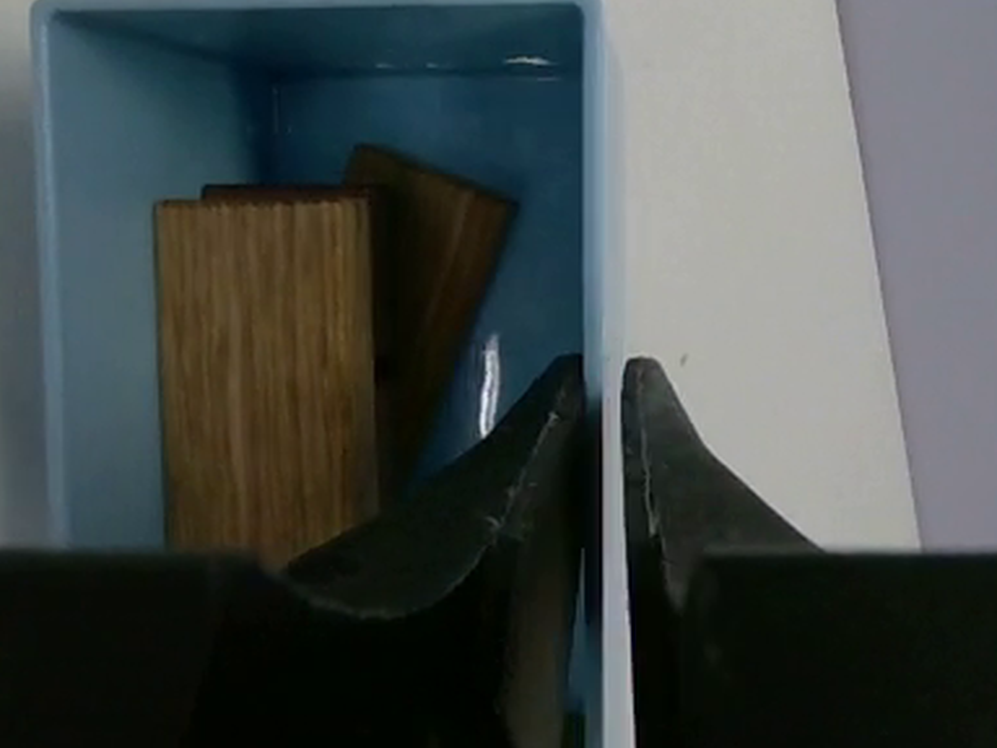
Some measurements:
Dragging a cursor across the photo from the right edge to the left edge, which would it pass first, the darker brown block at x=440, y=271 or the tan wood block at x=263, y=362?
The darker brown block
If the tan wood block at x=263, y=362 gets towed away from the middle of the image, which side goes first, left or right?
Left
